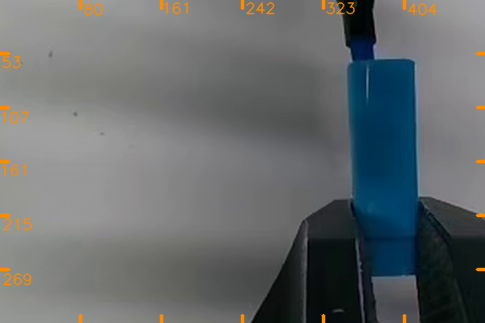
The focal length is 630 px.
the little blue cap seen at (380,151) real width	0.4 inches
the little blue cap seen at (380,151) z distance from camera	3.8 inches
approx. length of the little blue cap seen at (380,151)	1.3 inches
